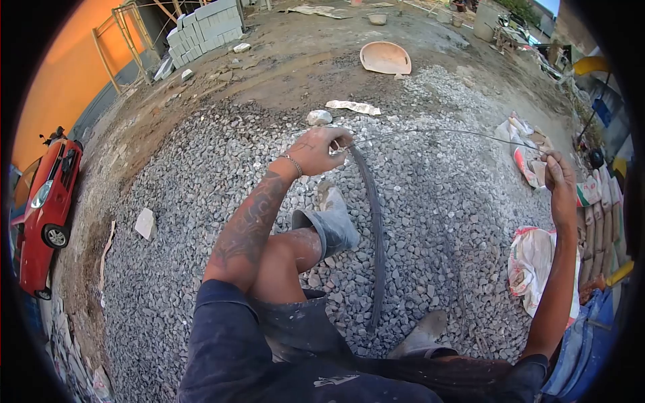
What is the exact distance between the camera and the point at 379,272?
24.64 inches

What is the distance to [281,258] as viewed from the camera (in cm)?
33.1

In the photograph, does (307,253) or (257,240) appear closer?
(257,240)

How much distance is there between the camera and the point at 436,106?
3.583ft

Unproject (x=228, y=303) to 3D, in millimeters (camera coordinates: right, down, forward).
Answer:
(-121, 121, 218)

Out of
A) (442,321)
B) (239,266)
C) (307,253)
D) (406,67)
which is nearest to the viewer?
(239,266)

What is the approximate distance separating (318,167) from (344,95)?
1.085 metres

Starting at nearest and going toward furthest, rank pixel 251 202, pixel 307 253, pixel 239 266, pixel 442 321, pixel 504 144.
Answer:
1. pixel 239 266
2. pixel 251 202
3. pixel 307 253
4. pixel 442 321
5. pixel 504 144

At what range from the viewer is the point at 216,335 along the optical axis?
0.173 m

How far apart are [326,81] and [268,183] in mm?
1285

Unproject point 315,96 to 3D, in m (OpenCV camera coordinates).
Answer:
(-0.064, -0.723, 1.205)

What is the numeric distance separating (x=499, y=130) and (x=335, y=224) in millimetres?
1209

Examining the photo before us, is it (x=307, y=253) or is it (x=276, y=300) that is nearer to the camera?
(x=276, y=300)

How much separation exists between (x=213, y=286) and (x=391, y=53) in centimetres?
179.9

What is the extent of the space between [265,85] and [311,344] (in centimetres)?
159.5

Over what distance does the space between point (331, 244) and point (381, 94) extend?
3.623ft

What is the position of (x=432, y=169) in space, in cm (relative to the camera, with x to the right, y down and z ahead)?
(50.4, -18.1, 86.3)

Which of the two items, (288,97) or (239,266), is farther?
(288,97)

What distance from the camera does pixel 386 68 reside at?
1.264 m

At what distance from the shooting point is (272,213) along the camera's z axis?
0.302 meters

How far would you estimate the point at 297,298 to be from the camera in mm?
343

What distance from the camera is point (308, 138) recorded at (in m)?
0.325

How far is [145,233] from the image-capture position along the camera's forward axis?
76.8 cm
